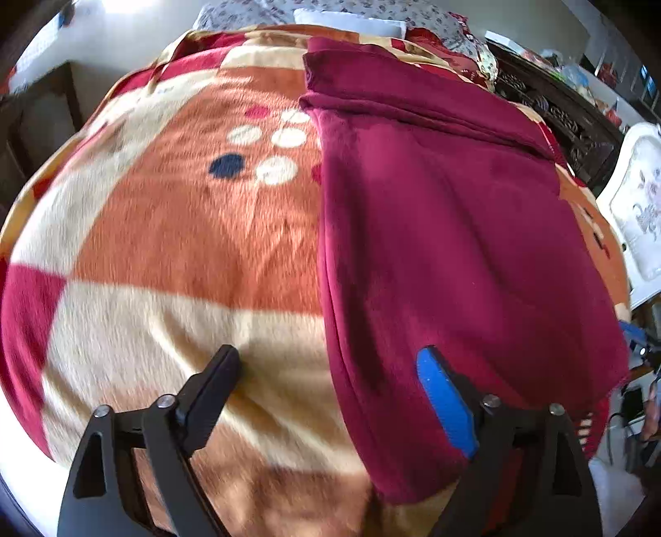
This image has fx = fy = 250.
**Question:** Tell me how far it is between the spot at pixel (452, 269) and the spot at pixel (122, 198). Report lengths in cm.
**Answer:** 23.6 centimeters

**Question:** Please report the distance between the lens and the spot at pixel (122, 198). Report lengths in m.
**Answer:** 0.138 meters

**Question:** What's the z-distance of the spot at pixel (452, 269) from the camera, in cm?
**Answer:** 14.0 centimeters

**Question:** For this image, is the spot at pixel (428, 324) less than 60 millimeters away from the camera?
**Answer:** Nope

